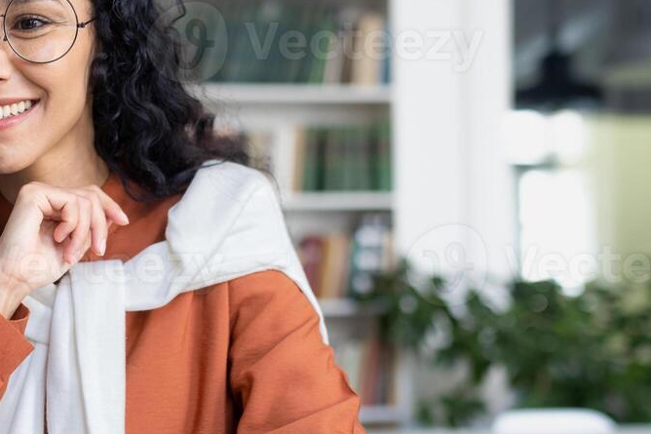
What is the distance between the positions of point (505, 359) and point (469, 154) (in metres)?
0.83

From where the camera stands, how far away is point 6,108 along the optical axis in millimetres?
1531

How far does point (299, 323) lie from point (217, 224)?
143mm

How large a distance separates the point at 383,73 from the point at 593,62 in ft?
5.18

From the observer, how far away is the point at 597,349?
4.07 m

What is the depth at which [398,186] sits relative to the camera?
4.51 meters

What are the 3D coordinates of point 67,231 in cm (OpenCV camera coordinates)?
(-26, 1, 135)

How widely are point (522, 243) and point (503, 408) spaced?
0.89 metres

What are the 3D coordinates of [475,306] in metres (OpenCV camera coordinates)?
(0.46, 0.28, 4.17)

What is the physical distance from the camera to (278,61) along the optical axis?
4415 millimetres

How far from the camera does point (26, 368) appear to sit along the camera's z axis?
1.47 m

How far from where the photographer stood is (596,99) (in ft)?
18.9

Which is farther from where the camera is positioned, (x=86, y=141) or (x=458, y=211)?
(x=458, y=211)

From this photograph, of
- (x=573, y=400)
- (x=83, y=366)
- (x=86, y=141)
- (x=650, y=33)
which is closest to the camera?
(x=83, y=366)

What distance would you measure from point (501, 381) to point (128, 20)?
10.7ft

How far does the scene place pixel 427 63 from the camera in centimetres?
464

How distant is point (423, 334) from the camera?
419 cm

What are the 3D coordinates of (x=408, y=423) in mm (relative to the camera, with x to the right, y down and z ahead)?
(276, 684, 4418)

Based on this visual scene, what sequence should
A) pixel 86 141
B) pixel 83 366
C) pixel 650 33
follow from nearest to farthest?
pixel 83 366 → pixel 86 141 → pixel 650 33

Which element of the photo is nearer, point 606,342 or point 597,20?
point 606,342

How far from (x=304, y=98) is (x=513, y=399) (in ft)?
4.17

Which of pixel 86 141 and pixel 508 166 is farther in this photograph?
pixel 508 166

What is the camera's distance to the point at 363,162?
4453mm
